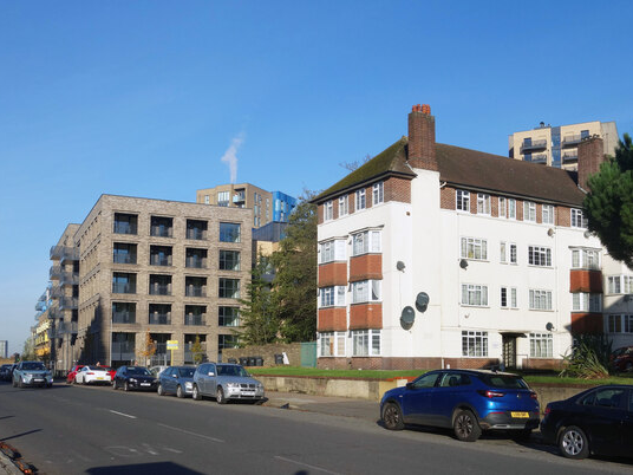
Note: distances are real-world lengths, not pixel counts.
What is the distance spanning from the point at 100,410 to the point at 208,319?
53147 millimetres

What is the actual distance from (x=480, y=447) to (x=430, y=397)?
2.18 metres

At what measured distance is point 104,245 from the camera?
71.2 meters

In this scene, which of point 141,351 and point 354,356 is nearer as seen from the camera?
point 354,356

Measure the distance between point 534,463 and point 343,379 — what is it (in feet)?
55.8

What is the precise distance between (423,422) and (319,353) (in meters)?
26.5

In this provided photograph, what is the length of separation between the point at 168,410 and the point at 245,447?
31.0ft

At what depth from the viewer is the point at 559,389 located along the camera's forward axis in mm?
20157

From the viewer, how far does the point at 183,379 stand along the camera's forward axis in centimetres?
3019

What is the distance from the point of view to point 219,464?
11499 millimetres

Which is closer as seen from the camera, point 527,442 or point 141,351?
point 527,442

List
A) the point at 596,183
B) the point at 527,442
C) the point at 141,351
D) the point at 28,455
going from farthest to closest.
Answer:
the point at 141,351, the point at 596,183, the point at 527,442, the point at 28,455

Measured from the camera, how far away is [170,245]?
74090 mm

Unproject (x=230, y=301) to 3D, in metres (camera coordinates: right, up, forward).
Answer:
(-8.84, -6.65, 76.88)

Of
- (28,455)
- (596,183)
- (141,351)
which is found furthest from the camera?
(141,351)

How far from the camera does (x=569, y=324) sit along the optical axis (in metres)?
44.9

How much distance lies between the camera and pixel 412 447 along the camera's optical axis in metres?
14.2

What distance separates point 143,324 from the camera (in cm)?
7106

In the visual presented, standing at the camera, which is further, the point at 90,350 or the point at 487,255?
the point at 90,350

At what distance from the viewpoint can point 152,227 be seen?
7449cm

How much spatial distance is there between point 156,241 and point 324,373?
42442mm

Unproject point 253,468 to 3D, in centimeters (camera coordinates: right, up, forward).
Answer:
(-95, -347, 1118)

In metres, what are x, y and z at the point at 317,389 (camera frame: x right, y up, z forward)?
(0.03, -6.26, 30.64)
